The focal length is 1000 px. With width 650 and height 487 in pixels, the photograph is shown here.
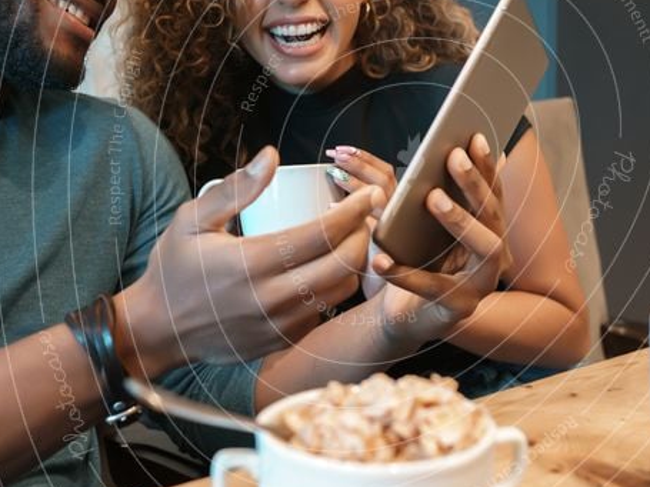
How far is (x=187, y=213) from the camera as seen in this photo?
39 centimetres

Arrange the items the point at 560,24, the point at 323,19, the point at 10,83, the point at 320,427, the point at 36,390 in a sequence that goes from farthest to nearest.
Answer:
the point at 560,24 → the point at 323,19 → the point at 10,83 → the point at 36,390 → the point at 320,427

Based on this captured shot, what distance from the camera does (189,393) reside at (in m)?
0.54

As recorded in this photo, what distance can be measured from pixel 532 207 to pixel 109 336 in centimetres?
34

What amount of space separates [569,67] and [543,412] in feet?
2.18

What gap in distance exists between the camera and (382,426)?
26cm

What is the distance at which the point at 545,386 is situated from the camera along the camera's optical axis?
0.40 m

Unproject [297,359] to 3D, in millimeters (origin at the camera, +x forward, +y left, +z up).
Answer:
(526, 14, -60)

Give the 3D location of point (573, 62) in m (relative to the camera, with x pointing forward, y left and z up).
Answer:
(0.99, -0.25, 0.18)

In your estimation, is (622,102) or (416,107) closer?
(416,107)

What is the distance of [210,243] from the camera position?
15.3 inches

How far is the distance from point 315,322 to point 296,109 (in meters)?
0.14

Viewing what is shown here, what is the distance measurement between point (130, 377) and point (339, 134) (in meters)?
0.27

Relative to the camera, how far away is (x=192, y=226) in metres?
0.39

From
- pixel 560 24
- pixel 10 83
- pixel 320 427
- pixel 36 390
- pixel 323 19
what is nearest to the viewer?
pixel 320 427

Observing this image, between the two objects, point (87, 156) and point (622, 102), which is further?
point (622, 102)

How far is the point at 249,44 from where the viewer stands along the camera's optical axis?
0.61 m

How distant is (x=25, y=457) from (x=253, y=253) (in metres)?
0.12

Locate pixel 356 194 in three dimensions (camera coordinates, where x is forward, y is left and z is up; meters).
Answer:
(0.39, -0.01, 0.02)

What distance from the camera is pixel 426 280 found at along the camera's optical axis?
458 millimetres

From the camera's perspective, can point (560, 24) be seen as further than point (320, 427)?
Yes

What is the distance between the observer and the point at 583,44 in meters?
1.02

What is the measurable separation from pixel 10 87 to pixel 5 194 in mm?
53
